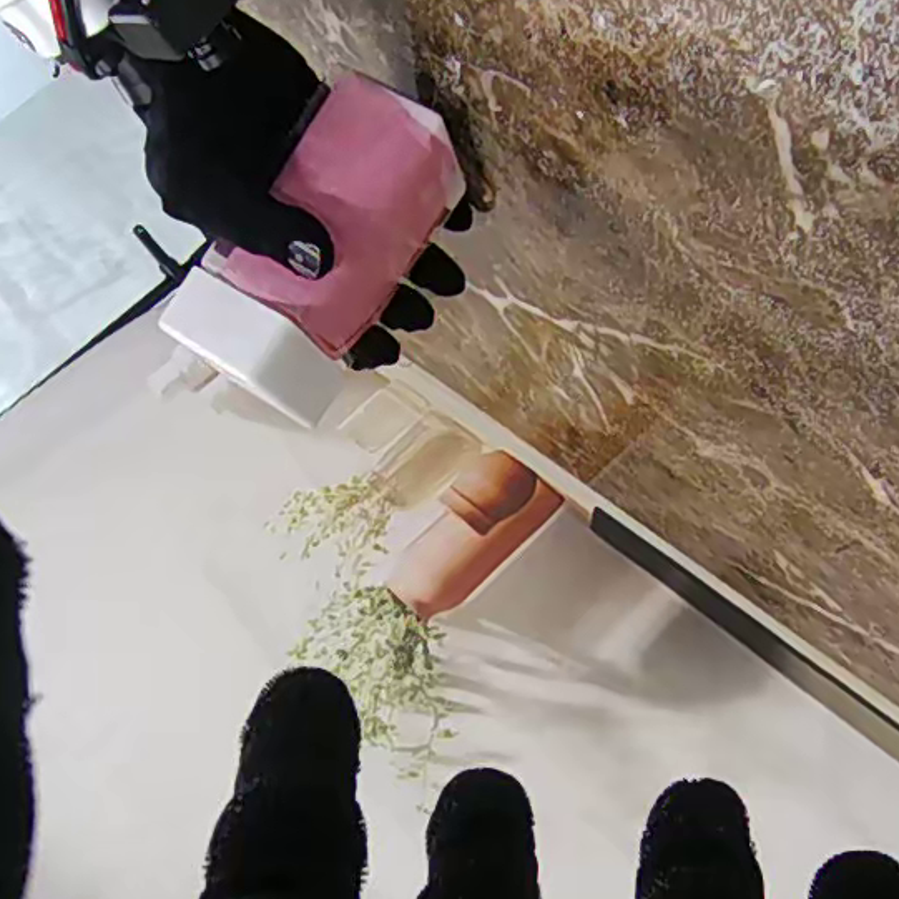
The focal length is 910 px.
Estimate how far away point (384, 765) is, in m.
0.695
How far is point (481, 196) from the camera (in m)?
0.417
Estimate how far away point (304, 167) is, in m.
0.373
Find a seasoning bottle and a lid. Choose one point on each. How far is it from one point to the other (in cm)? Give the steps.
Seasoning bottle: pixel (351, 210), depth ~ 37.3 cm
Lid: pixel (251, 354), depth ~ 37.6 cm
Difference in the image plane ~ 7.2 cm
Depth difference = 37.6 - 37.3 = 0.3 cm
Distance = sqrt(difference in the image plane**2 + depth difference**2) = sqrt(7.2**2 + 0.3**2) = 7.2 cm
